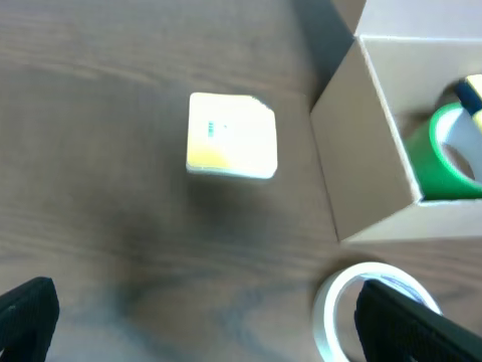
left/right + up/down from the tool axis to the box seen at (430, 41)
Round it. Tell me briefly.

Slide 18 cm to the right and 6 cm up.

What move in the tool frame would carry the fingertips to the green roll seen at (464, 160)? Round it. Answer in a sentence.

Move 26 cm to the right, 5 cm down and 23 cm forward.

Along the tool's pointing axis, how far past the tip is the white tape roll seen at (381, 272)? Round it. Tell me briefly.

About 12 cm.

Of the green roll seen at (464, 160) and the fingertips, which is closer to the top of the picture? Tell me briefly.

The green roll seen at (464, 160) is closer to the top edge than the fingertips.

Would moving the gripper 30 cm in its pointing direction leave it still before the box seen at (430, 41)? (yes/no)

no

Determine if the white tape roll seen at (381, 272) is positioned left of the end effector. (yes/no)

no

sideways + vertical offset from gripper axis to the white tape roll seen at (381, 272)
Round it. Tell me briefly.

Move 14 cm to the right and 10 cm down.

